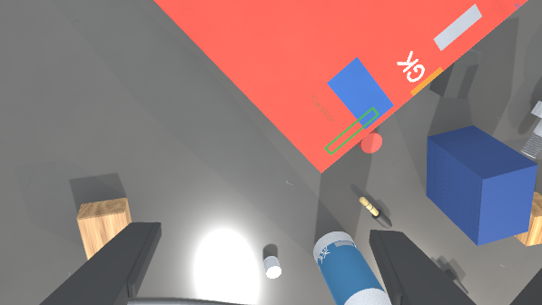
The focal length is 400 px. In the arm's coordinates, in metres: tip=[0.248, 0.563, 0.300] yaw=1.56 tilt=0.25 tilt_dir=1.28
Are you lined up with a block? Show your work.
Block: pixel (102, 222)
Spot straight below the gripper: (201, 45)
Error right in the image ≈ -0.097 m
Error up in the image ≈ -0.152 m
Image right, in the arm's axes = (cos(yaw), sin(yaw)) = (cos(1.56), sin(1.56)) = (0.011, 1.000)
Image up, in the arm's axes = (-sin(yaw), cos(yaw)) = (-1.000, 0.011)
Move = error right × image right + error up × image up = -0.097 × (0.011, 1.000) + (-0.152) × (-1.000, 0.011) = (0.151, -0.099) m
Target = tip + move = (0.248, 0.563) + (0.151, -0.099) = (0.399, 0.464) m
Length of the move = √(0.151² + (-0.099)²) = 0.181 m
Lined up (within 0.02 m)? 0.181 ≥ 0.02, so no
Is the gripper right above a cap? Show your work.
Cap: pixel (370, 142)
Spot straight below the gripper: (201, 45)
Error right in the image ≈ 0.161 m
Error up in the image ≈ -0.102 m
Image right, in the arm's axes = (cos(yaw), sin(yaw)) = (cos(1.56), sin(1.56)) = (0.011, 1.000)
Image up, in the arm's axes = (-sin(yaw), cos(yaw)) = (-1.000, 0.011)
Move = error right × image right + error up × image up = 0.161 × (0.011, 1.000) + (-0.102) × (-1.000, 0.011) = (0.104, 0.160) m
Target = tip + move = (0.248, 0.563) + (0.104, 0.160) = (0.352, 0.723) m
Length of the move = √(0.104² + 0.160²) = 0.191 m
Lined up (within 0.02 m)? 0.191 ≥ 0.02, so no
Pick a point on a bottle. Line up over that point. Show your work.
Bottle: pixel (351, 280)
Spot straight below the gripper: (201, 45)
Error right in the image ≈ 0.128 m
Error up in the image ≈ -0.218 m
Image right, in the arm's axes = (cos(yaw), sin(yaw)) = (cos(1.56), sin(1.56)) = (0.011, 1.000)
Image up, in the arm's axes = (-sin(yaw), cos(yaw)) = (-1.000, 0.011)
Move = error right × image right + error up × image up = 0.128 × (0.011, 1.000) + (-0.218) × (-1.000, 0.011) = (0.219, 0.126) m
Target = tip + move = (0.248, 0.563) + (0.219, 0.126) = (0.467, 0.689) m
Length of the move = √(0.219² + 0.126²) = 0.253 m
Lined up already (within 0.02 m)? 0.253 ≥ 0.02, so no
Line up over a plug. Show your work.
Plug: pixel (377, 214)
Spot straight below the gripper: (201, 45)
Error right in the image ≈ 0.181 m
Error up in the image ≈ -0.192 m
Image right, in the arm's axes = (cos(yaw), sin(yaw)) = (cos(1.56), sin(1.56)) = (0.011, 1.000)
Image up, in the arm's axes = (-sin(yaw), cos(yaw)) = (-1.000, 0.011)
Move = error right × image right + error up × image up = 0.181 × (0.011, 1.000) + (-0.192) × (-1.000, 0.011) = (0.194, 0.179) m
Target = tip + move = (0.248, 0.563) + (0.194, 0.179) = (0.442, 0.742) m
Length of the move = √(0.194² + 0.179²) = 0.264 m
Lined up already (within 0.02 m)? 0.264 ≥ 0.02, so no
